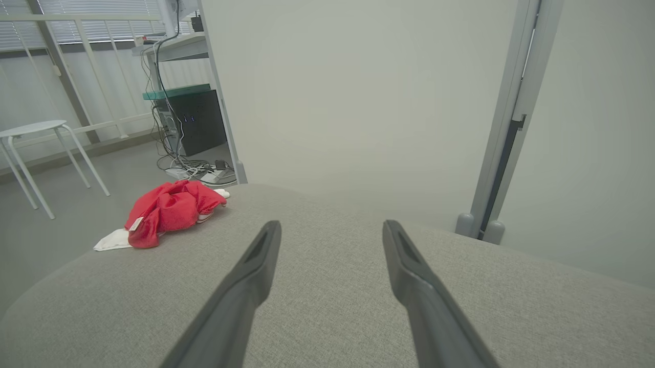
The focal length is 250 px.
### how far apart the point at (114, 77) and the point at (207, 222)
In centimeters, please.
roughly 277.4 centimeters

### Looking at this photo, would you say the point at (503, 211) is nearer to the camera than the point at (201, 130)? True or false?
true

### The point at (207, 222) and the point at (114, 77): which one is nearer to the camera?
the point at (207, 222)

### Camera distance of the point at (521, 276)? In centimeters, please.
roughly 31.4 centimeters

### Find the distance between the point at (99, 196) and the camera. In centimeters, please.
roughly 165.5 centimeters

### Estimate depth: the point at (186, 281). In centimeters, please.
roughly 33.4 centimeters

